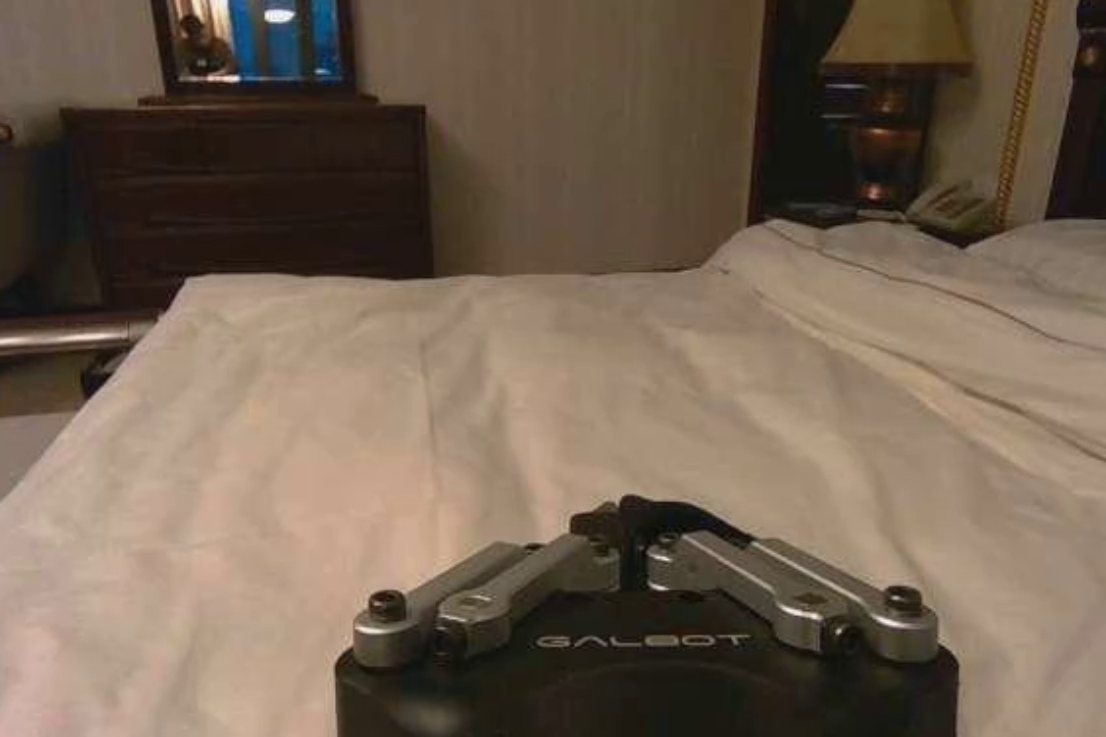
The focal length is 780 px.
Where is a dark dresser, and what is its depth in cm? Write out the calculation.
Location: (242, 191)
Edges: (79, 210), (427, 192)
Size in the image = √((427 - 79)² + (210 - 192)²) = 348 px
Real size ≈ 111.8 cm
Distance = focal length × real size / size in the image = 780 × 111.8 / 348 = 250.6 cm
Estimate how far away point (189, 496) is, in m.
0.715
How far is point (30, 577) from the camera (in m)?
0.602
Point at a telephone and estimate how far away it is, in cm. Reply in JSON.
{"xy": [950, 212], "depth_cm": 206.1}
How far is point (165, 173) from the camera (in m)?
2.514
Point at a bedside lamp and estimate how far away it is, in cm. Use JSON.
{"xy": [899, 22], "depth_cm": 211.9}
